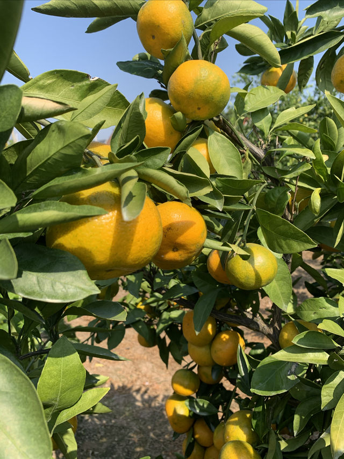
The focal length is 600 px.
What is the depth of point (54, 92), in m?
0.44
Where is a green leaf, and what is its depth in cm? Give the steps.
Location: (82, 179)
Endpoints: (31, 195), (141, 162)
Apparent span = √((141 - 31)² + (195 - 162)²) = 115 px
Real span ≈ 6.9 cm
Distance from the camera = focal length · real span / apparent span = 600 · 6.9 / 115 = 36.0 cm
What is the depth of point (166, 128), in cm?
53.2
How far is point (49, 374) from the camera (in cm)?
44.9
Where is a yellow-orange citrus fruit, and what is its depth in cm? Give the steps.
Location: (108, 233)
Endpoints: (49, 227), (160, 241)
Apparent span = √((160 - 49)² + (241 - 227)²) = 112 px
Real span ≈ 7.4 cm
Distance from the camera = focal length · real span / apparent span = 600 · 7.4 / 112 = 39.6 cm
